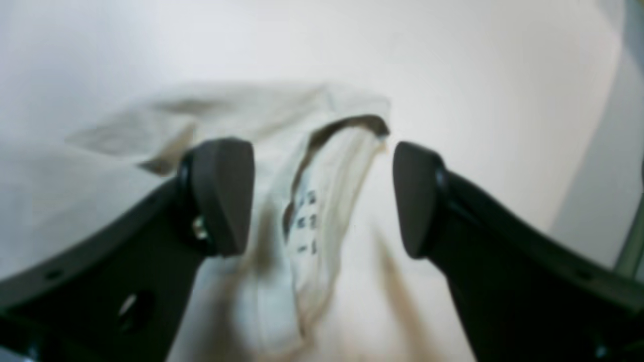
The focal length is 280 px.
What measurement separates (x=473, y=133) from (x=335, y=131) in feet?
0.413

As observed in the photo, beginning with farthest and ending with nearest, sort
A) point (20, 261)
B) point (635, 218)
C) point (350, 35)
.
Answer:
point (635, 218), point (350, 35), point (20, 261)

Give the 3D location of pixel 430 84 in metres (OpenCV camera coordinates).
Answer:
(0.087, -0.079, 0.224)

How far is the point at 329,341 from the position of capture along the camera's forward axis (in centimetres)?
20.3

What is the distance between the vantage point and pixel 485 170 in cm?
24.0

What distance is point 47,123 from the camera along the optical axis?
0.496ft

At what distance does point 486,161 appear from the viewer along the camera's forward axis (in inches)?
9.46

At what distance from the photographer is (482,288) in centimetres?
6.7

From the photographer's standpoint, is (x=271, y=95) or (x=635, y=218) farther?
(x=635, y=218)

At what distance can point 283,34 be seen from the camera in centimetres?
19.0

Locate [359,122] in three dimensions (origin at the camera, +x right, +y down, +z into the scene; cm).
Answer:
(2.8, -4.4, 20.4)

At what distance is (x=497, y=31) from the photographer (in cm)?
24.4

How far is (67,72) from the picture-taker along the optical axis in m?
0.154

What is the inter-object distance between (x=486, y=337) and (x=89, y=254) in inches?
3.58

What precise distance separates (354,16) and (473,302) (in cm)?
20.5

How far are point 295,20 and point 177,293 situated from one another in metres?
0.186

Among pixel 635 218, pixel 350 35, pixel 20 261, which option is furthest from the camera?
pixel 635 218

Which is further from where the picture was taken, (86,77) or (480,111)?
(480,111)

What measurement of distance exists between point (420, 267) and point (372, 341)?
69mm

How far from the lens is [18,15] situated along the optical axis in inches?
5.83

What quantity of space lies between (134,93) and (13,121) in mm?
62

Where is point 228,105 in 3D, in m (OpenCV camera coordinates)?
(-0.061, -0.049, 0.178)
